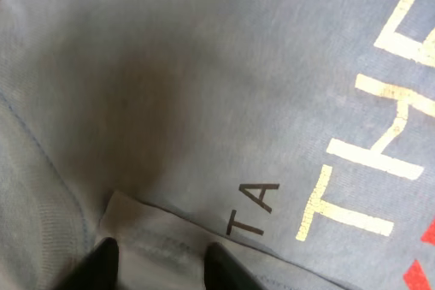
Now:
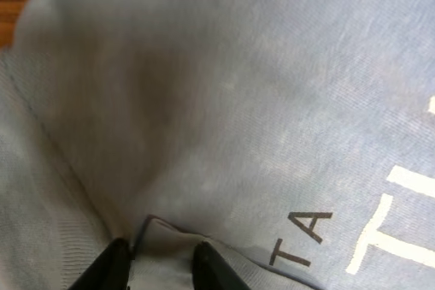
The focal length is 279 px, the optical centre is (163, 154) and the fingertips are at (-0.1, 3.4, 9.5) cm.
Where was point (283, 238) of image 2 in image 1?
[236, 209]
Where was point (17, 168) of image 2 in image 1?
out of view
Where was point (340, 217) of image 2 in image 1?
[286, 188]
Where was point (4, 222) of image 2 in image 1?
out of view
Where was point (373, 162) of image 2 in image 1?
[313, 135]
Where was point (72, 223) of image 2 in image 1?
[47, 199]
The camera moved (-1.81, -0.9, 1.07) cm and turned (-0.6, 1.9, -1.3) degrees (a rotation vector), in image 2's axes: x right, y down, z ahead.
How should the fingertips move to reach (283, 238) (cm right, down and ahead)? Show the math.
Match in image 1: (236, 209)
Lens distortion: small
Corrected for the turn = (236, 209) rotated by (0.6, -1.9, 1.3) degrees = (225, 207)
Shift in x = 225 - 283 = -58 px
Pixels from centre = 225 - 163 = 62 px
Depth = (focal length * move right - pixels from centre * move ahead) / shift = (279 * (-1.81) - 62 * 1.07) / (-58) = (-504.99 - 66.34) / (-58) = -571.33 / (-58) = 9.9 cm
Right of the camera = (x - centre x) * depth / focal length = (283 - 163) * 9.9 / 279 = 4.3 cm
Down from the camera = (y - centre y) * depth / focal length = (238 - 154) * 9.9 / 279 = 3.0 cm
Offset = (right, down, depth) - fingertips = (4.3, 3.0, 9.9) - (-0.1, 3.4, 9.5) = (4.4, -0.4, 0.4) cm
Between the fingers? maybe
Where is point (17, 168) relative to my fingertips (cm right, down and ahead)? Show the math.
Match in image 1: out of view, so can't triangulate
Depth by eye: about 9.7 cm
Right of the camera = (x - centre x) * depth / focal length = (17 - 163) * 9.7 / 279 = -5.1 cm
Down from the camera = (y - centre y) * depth / focal length = (168 - 154) * 9.7 / 279 = 0.5 cm
Offset = (right, down, depth) - fingertips = (-5.1, 0.5, 9.7) - (-0.1, 3.4, 9.5) = (-5.0, -2.9, 0.2) cm
Between the fingers? no
